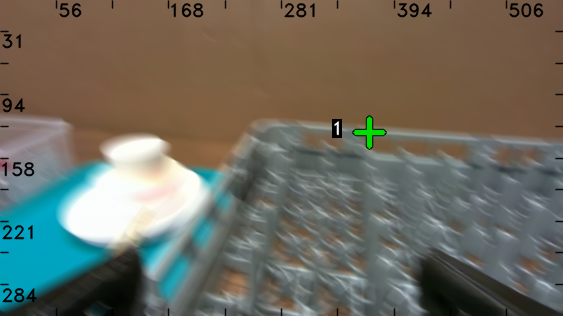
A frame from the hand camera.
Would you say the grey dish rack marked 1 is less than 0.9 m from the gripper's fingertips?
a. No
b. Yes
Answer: b. Yes
